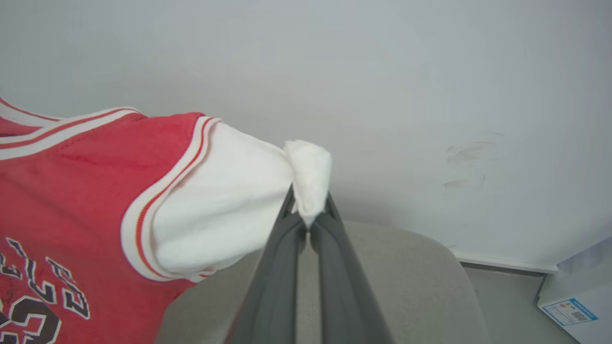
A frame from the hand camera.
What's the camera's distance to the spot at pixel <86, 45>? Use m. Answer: 0.377 m
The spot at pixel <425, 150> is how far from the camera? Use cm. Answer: 47.3 cm
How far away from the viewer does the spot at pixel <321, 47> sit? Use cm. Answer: 35.9 cm
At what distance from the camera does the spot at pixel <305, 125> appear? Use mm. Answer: 455 mm
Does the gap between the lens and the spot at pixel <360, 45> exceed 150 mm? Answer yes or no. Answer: yes
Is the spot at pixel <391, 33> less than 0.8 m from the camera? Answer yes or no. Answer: yes
